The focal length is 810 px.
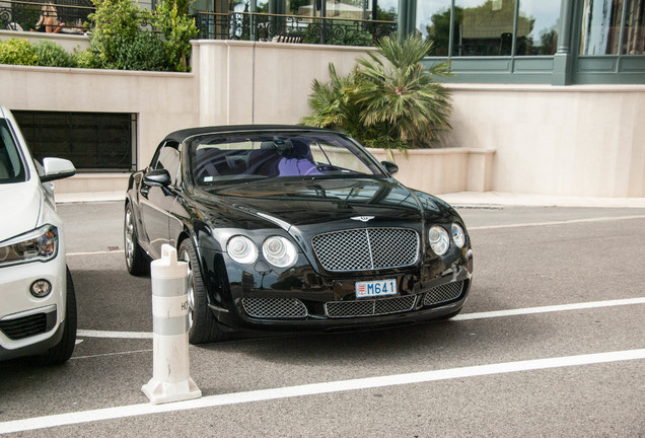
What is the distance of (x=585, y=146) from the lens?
1745 centimetres

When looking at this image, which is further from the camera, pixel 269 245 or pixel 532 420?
pixel 269 245

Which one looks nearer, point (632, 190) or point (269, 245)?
point (269, 245)

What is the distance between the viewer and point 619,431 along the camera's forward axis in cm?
429

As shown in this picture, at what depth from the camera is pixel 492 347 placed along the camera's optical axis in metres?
5.82

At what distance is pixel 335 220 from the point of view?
217 inches

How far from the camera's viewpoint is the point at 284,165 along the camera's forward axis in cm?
692

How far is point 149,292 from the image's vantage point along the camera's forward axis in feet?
25.1

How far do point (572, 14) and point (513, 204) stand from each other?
518 centimetres

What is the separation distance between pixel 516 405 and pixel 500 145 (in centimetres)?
1445

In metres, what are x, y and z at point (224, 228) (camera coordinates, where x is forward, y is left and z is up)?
(5.52, 0.67, -0.07)

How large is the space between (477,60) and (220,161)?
14.1 metres

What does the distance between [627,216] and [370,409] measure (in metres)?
10.1

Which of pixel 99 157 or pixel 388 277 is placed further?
pixel 99 157

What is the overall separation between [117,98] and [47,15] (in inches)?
128

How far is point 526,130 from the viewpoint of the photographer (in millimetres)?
18125

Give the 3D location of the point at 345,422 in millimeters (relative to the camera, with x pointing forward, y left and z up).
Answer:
(4414, -125, -1110)

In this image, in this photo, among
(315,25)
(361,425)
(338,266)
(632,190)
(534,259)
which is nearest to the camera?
(361,425)

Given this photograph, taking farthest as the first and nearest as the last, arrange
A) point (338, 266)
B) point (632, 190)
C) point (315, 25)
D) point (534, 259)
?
point (315, 25) > point (632, 190) > point (534, 259) > point (338, 266)

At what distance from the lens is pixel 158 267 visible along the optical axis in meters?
4.68

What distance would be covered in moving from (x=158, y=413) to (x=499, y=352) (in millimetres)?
2458

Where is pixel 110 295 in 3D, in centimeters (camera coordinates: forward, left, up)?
(755, 198, -72)

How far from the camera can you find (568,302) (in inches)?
284
